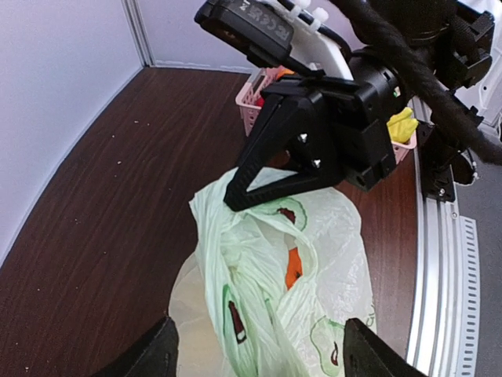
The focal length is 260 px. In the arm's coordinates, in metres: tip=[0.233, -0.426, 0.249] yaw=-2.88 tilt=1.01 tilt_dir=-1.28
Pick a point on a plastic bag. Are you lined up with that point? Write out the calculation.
Plastic bag: at (299, 243)
Where the gripper would land, going straight down: (263, 339)
Error right in the picture ~ 0.023 m
Error up in the picture ~ 0.063 m
Picture right, in the arm's axes = (cos(yaw), sin(yaw)) = (cos(-2.88), sin(-2.88)) = (-0.966, -0.259)
Picture up, in the arm's axes = (-sin(yaw), cos(yaw)) = (0.259, -0.966)
Move = error right * picture right + error up * picture up = 0.023 * (-0.966, -0.259) + 0.063 * (0.259, -0.966) = (-0.006, -0.067) m
Goal = tip + move = (0.233, -0.426) + (-0.006, -0.067) = (0.227, -0.493) m
Length of the move = sqrt((-0.006)**2 + (-0.067)**2) = 0.067 m
Lined up (within 0.02 m)? 0.067 >= 0.02, so no
